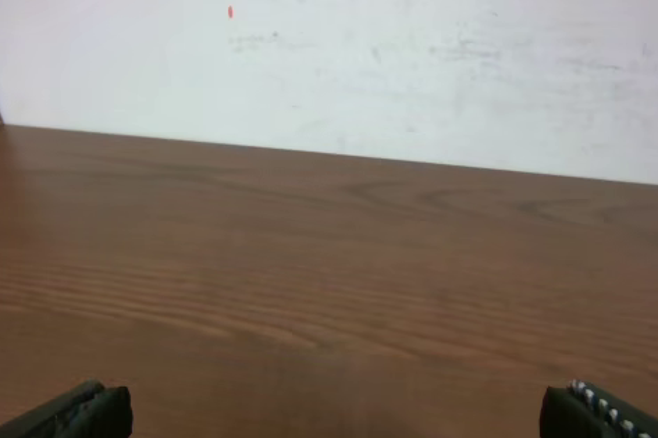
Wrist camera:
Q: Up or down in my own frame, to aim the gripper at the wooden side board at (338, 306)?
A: down
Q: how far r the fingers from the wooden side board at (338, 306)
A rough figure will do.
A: 0.27 metres
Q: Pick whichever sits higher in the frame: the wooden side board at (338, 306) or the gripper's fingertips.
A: the wooden side board at (338, 306)
